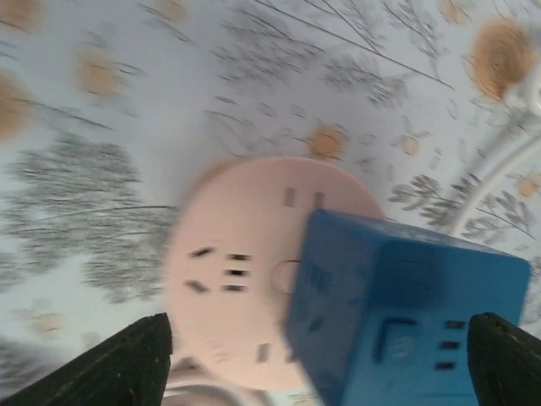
<question>Would light from a torch held at the blue plug have to travel left or right across the picture to reach the round pink socket?</question>
<answer>Left</answer>
<question>A curtain drawn sideways across the camera's view hides the round pink socket sooner than the blue plug. Was it drawn from the left or right?</question>
<answer>Left</answer>
